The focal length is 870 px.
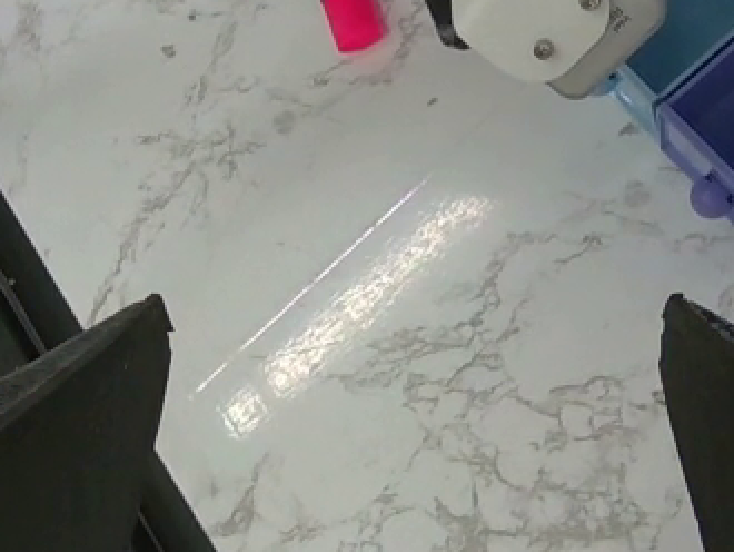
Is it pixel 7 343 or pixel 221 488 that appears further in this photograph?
pixel 7 343

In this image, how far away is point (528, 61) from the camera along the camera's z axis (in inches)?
9.57

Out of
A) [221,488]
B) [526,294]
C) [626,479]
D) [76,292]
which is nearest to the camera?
[626,479]

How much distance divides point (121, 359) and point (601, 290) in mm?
314

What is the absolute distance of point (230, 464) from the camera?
47.1cm

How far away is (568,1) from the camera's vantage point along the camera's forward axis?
0.230 meters

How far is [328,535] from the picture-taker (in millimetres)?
447

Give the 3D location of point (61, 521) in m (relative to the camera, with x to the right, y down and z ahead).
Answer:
(-0.037, 0.030, 0.111)

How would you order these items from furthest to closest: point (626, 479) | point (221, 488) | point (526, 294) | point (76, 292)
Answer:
point (76, 292), point (221, 488), point (526, 294), point (626, 479)

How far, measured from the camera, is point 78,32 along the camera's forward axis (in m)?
0.542

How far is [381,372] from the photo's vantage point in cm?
44.5

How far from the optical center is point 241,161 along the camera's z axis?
1.603 feet

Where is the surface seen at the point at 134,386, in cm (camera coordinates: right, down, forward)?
(-3.5, 1.7, 13.8)

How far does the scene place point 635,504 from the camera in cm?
39.4

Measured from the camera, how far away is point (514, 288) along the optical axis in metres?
0.424

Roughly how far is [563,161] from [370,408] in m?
0.157

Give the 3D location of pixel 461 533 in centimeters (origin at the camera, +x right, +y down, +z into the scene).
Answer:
(4.6, 12.2, 42.2)

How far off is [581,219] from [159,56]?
0.886 feet

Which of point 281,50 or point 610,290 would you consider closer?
point 610,290

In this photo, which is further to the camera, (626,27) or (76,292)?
(76,292)

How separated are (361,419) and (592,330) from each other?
12.4 centimetres

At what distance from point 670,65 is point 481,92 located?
9.5 cm

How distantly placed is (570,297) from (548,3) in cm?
20.6
